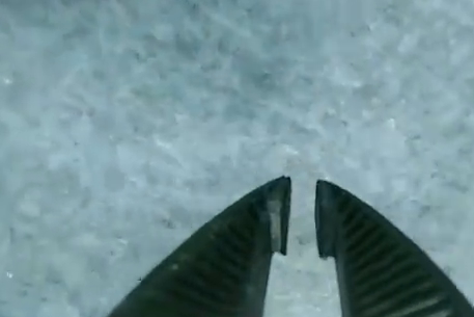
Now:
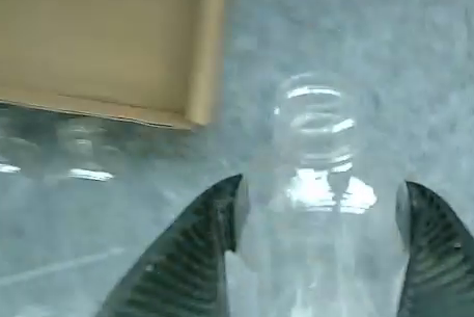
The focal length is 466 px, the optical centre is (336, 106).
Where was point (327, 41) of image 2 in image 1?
out of view
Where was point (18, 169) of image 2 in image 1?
out of view
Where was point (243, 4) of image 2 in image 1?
out of view
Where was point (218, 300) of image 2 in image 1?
on the gripper
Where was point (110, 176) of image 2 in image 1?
out of view
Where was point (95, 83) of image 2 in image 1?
out of view
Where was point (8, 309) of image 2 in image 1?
out of view
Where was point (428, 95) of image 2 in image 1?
out of view
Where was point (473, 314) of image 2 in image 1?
on the gripper
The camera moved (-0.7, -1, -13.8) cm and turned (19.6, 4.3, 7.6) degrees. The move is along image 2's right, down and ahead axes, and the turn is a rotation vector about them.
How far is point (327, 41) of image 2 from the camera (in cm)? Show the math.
In image 1: out of view, so can't triangulate
Estimated depth ≈ 26.2 cm
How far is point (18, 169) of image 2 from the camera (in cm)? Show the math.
In image 1: out of view, so can't triangulate
Estimated depth ≈ 24.8 cm
